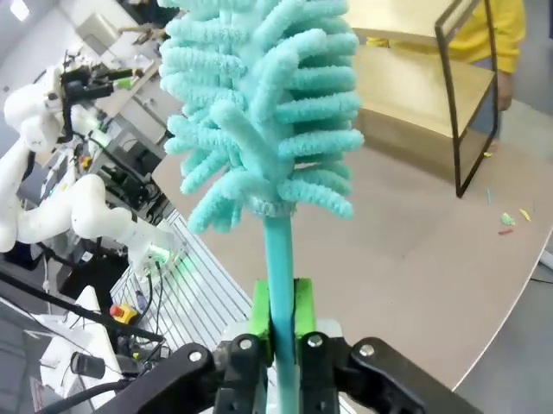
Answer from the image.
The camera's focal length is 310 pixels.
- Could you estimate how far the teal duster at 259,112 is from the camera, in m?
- About 0.084 metres.
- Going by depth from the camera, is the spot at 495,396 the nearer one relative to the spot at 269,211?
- No.
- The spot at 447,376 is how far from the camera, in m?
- About 0.399 metres.
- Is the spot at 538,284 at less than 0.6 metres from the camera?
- No.
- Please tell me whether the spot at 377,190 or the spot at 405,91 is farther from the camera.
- The spot at 377,190.
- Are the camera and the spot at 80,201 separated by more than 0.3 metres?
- Yes.
